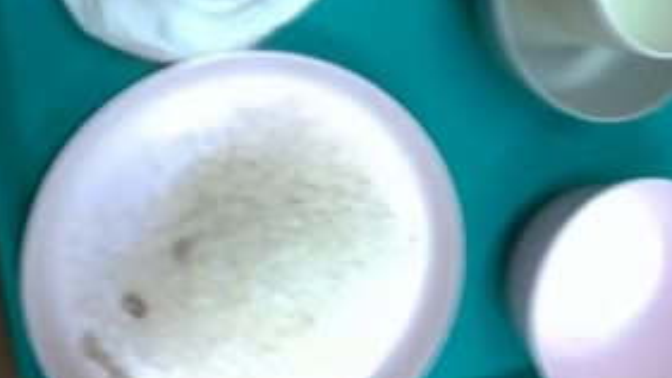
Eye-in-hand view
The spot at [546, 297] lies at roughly 40 cm from the camera.
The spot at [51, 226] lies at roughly 32 cm from the camera.
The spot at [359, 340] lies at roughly 37 cm from the camera.
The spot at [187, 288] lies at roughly 34 cm from the camera.
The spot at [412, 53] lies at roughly 36 cm from the camera.
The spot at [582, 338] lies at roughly 41 cm from the camera.
